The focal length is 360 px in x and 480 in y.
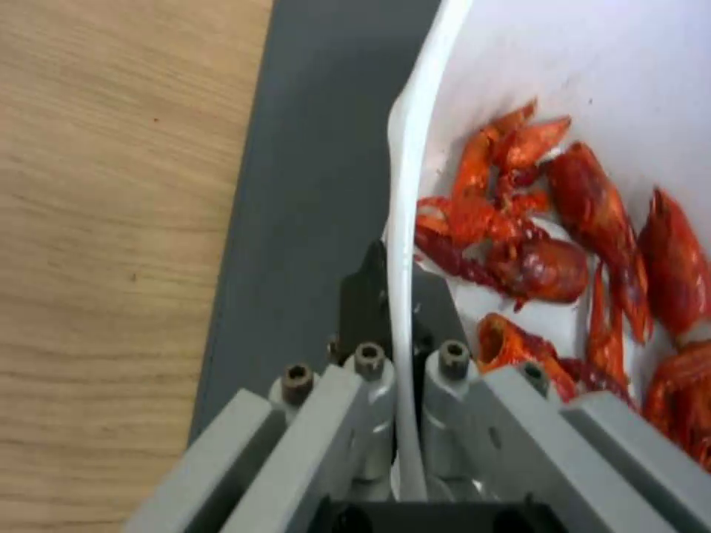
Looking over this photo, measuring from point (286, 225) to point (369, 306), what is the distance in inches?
3.57

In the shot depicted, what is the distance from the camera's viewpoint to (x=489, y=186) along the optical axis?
0.206 meters

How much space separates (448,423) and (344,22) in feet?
0.687

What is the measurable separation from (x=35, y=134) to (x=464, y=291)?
0.228 m

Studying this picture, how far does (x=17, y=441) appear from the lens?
0.145m

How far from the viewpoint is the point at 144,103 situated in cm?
19.2

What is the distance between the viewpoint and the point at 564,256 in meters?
0.190

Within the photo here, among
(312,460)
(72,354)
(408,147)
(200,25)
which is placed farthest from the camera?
(200,25)

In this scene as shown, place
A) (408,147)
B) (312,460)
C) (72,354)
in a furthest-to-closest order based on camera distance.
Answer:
(72,354), (408,147), (312,460)

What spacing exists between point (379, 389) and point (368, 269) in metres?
0.041

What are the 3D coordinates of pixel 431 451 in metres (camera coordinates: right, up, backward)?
(0.021, -0.039, -0.102)

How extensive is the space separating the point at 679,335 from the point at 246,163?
0.245 m

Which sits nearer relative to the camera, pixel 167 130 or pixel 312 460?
pixel 312 460

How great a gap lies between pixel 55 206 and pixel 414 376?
17.9cm

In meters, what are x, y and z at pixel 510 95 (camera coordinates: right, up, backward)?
(0.086, 0.072, -0.197)

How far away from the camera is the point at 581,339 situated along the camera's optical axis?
0.656 feet

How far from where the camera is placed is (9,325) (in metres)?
0.154

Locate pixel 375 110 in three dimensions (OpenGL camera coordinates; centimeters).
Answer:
(1.3, 7.5, -22.4)

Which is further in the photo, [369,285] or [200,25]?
[200,25]

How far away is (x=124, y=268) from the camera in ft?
0.557

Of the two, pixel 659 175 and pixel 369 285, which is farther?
pixel 659 175

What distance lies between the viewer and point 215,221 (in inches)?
7.29

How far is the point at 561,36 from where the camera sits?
179mm
